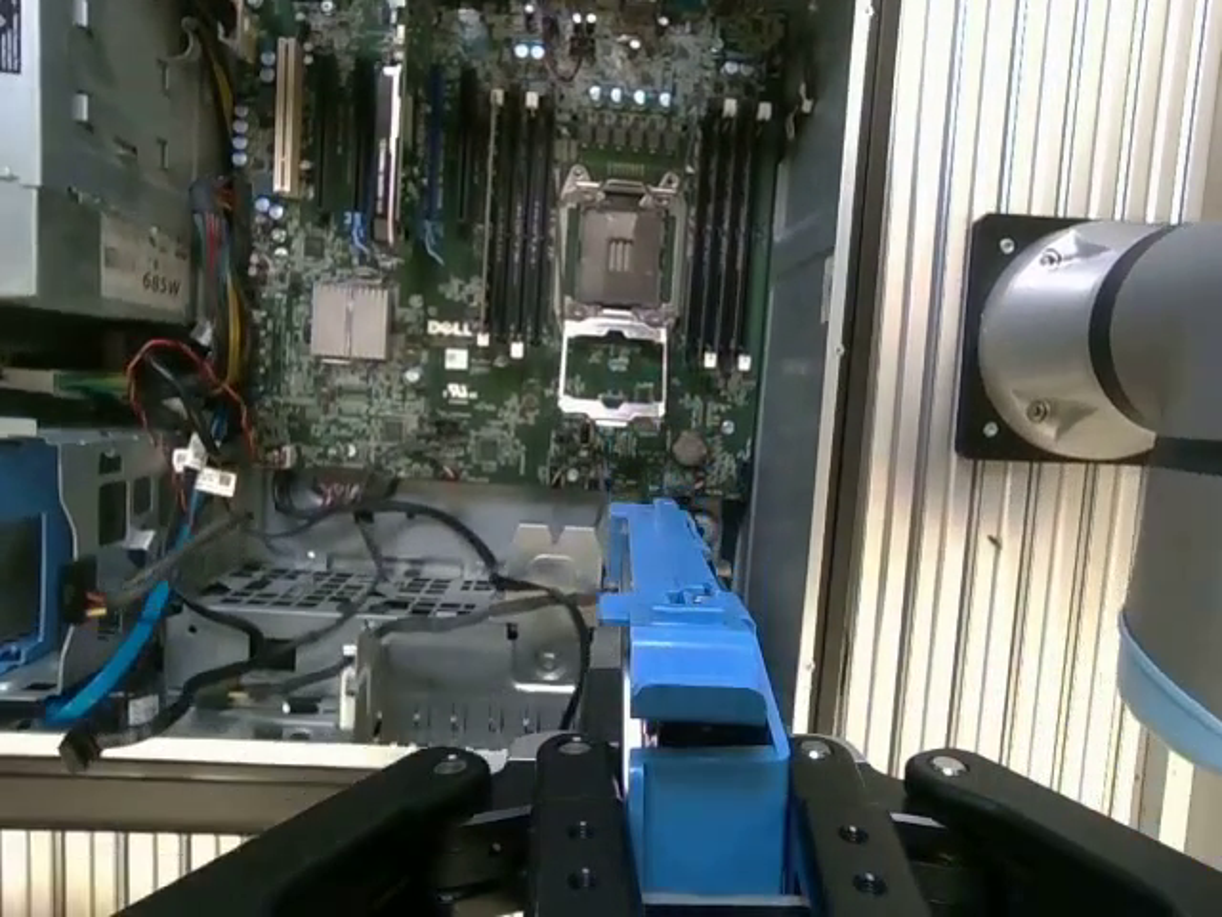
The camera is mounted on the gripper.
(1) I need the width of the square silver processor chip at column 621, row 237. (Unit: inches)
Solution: It's about 1.9 in across.
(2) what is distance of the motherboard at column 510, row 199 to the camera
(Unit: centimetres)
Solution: The motherboard at column 510, row 199 sits about 45.3 cm away.
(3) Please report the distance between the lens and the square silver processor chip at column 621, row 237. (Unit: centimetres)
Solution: Depth: 45.9 cm.
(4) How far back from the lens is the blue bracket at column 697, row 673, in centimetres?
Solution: Around 11.2 cm.
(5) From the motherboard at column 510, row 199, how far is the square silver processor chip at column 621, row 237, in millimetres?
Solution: About 70 mm, straight-line.
